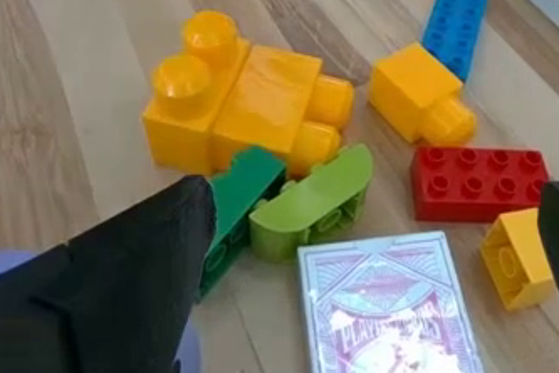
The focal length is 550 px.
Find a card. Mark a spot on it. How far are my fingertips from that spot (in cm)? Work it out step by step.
Where the fingertips would meet: pixel (379, 202), depth ≈ 10.9 cm
Card: pixel (395, 306), depth ≈ 22.1 cm
Ahead = object depth − fingertip depth = 22.1 − 10.9 = 11.2 cm
Right of the fingertips ≈ 1.8 cm
Down from the fingertips ≈ 6.1 cm
Straight-line distance = √(ahead² + right² + down²) = √(11.2² + 1.8² + 6.1²) = 12.9 cm
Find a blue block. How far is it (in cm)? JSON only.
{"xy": [455, 22], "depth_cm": 34.7}
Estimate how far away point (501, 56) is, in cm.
34.8
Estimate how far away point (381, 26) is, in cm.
35.8
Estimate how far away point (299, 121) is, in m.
0.262
